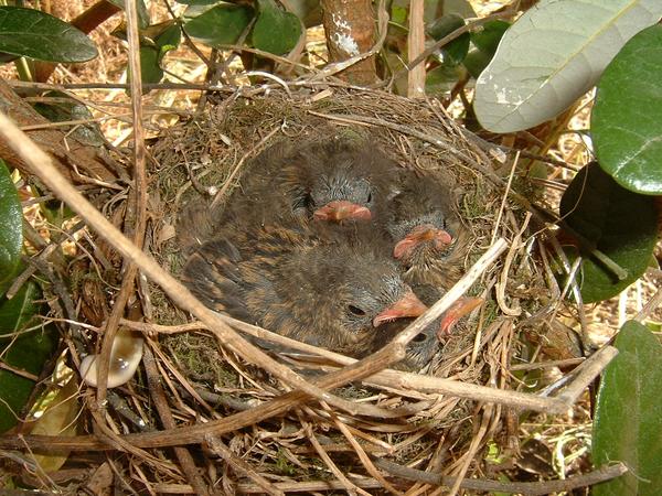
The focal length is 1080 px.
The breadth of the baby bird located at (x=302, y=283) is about 3.9 centimeters.
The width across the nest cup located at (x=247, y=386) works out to 13.7 centimeters.
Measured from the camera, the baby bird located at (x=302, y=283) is 37.6 centimeters away.
